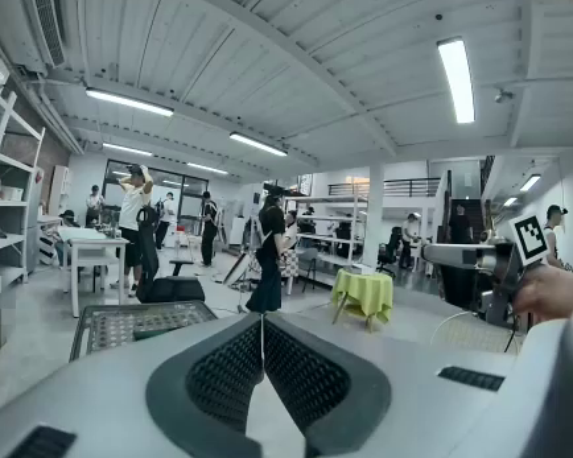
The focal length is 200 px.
Input: What's the camera depth reading for the table at pixel <132, 326>? Reply in plain English.
Output: In camera coordinates, the table at pixel <132, 326> has a depth of 0.64 metres.
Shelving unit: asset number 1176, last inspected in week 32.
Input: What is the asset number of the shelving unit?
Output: Asset number 1176
Input: Give an estimate of the distance between the table at pixel <132, 326> and the spot at <272, 130>. Reply in plain English.
Output: In the real scene, the table at pixel <132, 326> and the spot at <272, 130> are separated by 3.50 metres, point to point.
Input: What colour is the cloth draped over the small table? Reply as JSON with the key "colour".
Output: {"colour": "yellow-green"}
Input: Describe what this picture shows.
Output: A wide-angle view from a gripper shows a bright, white indoor workspace with several people standing around, shelves, tables and long ceiling lights.
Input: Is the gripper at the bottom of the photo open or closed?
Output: The gripper is closed, with its two finger tips touching.
